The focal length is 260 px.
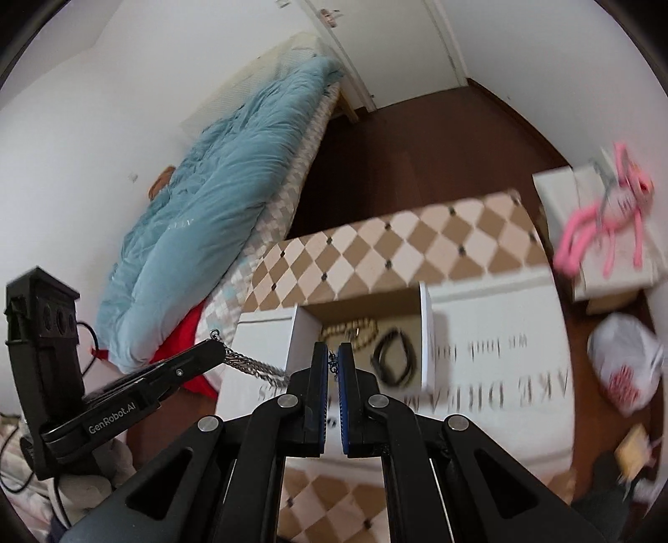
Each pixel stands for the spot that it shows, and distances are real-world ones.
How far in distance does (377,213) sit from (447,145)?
0.617 meters

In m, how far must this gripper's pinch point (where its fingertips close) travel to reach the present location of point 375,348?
0.214

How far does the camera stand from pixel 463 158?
42.49 inches

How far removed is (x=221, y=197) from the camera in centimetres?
58.1

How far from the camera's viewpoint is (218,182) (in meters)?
0.612

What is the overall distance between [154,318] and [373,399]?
577 mm

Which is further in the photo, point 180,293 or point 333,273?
point 180,293

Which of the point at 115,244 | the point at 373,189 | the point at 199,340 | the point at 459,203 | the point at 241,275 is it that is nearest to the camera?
the point at 459,203

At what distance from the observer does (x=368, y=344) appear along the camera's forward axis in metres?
0.354

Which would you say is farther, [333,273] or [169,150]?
[169,150]

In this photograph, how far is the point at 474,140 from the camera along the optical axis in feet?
3.607

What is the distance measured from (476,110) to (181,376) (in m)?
1.971

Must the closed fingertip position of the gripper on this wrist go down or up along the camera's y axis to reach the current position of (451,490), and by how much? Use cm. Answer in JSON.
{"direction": "down", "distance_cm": 1.7}

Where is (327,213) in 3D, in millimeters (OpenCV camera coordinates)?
(-20, -381, 1351)

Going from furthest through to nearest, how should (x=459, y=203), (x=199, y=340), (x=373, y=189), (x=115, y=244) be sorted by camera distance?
(x=115, y=244) > (x=373, y=189) > (x=199, y=340) > (x=459, y=203)

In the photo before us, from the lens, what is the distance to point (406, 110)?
162.1 cm

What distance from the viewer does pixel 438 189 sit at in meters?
1.059

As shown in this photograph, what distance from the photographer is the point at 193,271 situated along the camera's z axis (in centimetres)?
52.0

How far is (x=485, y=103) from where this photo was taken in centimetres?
122.8

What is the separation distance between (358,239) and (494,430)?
0.384 metres

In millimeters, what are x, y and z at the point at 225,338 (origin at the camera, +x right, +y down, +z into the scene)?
(-230, 117, 516)

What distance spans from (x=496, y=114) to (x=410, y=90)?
836 millimetres

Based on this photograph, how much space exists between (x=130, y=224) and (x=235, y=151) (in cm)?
168.1

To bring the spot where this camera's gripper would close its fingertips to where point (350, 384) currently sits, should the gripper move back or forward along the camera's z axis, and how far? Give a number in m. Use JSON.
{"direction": "back", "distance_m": 0.040}

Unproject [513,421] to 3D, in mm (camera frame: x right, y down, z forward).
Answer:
(207, 155, 207)

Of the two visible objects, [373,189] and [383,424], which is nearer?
[383,424]

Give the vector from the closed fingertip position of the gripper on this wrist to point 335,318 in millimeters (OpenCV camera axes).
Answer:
(5, 14, 252)
